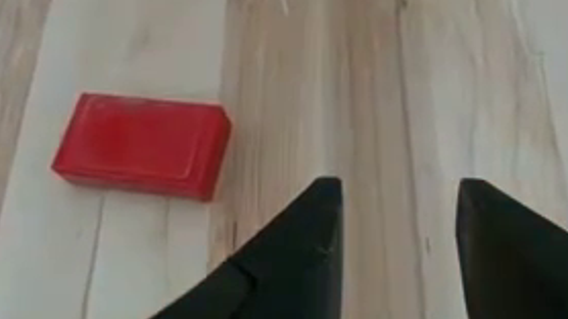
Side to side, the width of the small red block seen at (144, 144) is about 1.4 inches.
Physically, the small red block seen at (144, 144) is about 2.5 inches in length.
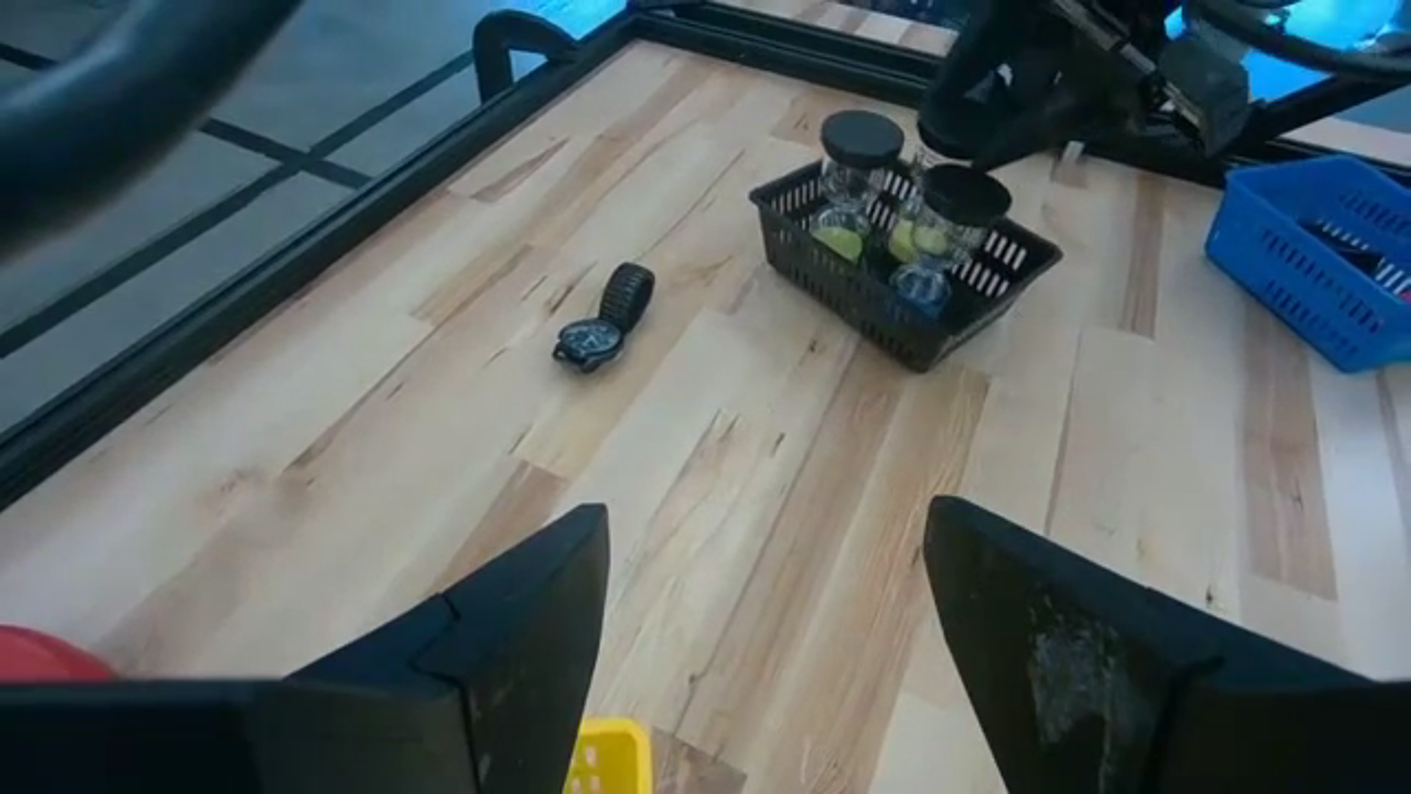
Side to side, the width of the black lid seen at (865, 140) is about 1.7 inches.
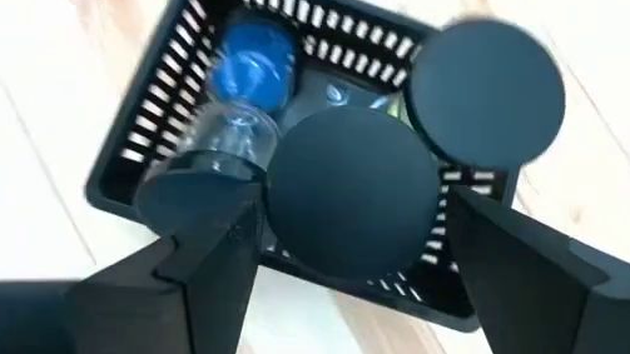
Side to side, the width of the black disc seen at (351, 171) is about 1.7 inches.
